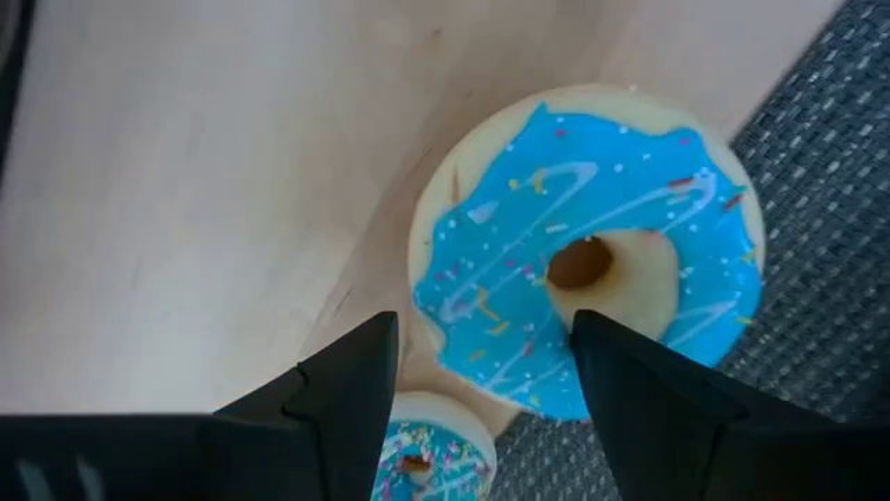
1. If you walked around to the far side and faced the camera, would the smaller blue donut at x=424, y=457 be on your right or left relative to the cyan-iced donut at x=591, y=265?
A: left B: right
B
2. In a mirrored copy of the camera image, which side of the smaller blue donut at x=424, y=457 would the cyan-iced donut at x=591, y=265 appear on: left or right?
A: right B: left
B
